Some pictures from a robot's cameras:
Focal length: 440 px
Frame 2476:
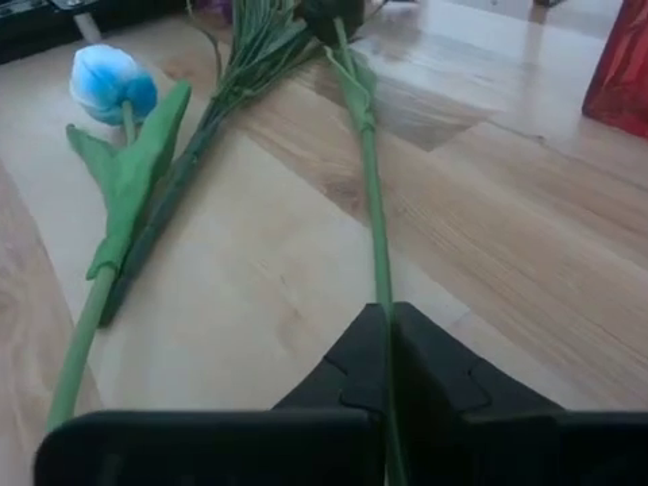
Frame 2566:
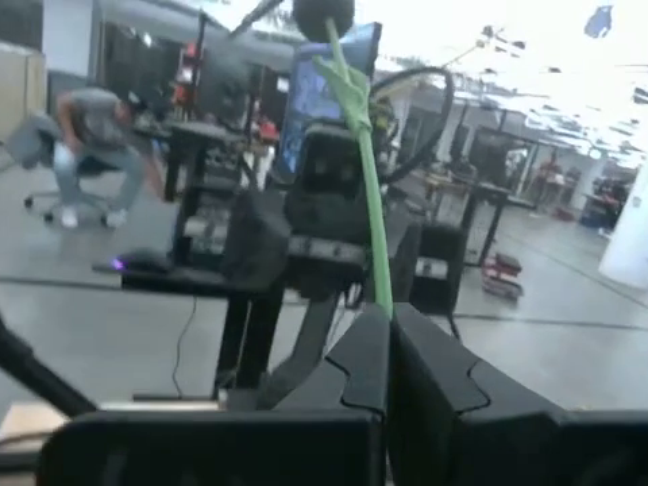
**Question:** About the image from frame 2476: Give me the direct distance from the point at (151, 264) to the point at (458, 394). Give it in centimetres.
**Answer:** 15.1 cm

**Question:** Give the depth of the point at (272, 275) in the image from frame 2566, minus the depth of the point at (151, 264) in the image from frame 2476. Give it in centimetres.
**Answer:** 6.9 cm

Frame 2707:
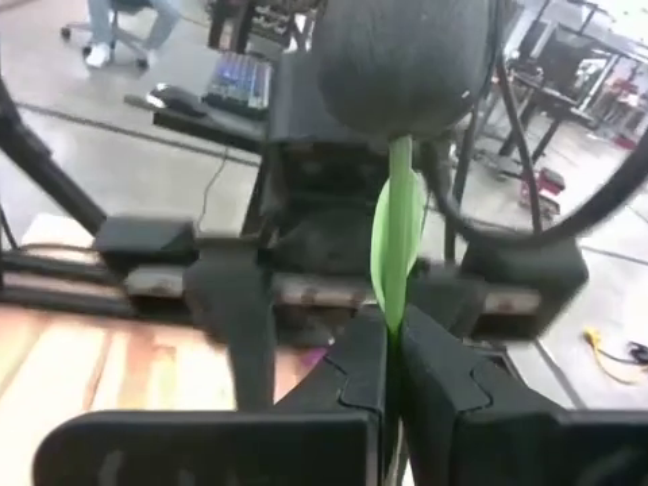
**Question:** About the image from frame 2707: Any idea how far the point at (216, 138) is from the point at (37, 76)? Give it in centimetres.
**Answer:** 263.0 cm

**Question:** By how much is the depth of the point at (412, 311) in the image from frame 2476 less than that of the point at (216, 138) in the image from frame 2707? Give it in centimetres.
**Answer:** 87.8 cm

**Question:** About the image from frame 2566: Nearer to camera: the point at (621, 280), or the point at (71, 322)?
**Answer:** The point at (71, 322)

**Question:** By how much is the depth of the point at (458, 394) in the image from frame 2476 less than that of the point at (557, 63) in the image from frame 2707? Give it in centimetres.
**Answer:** 416.2 cm

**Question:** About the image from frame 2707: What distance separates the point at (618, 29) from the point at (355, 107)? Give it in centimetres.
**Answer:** 535.1 cm

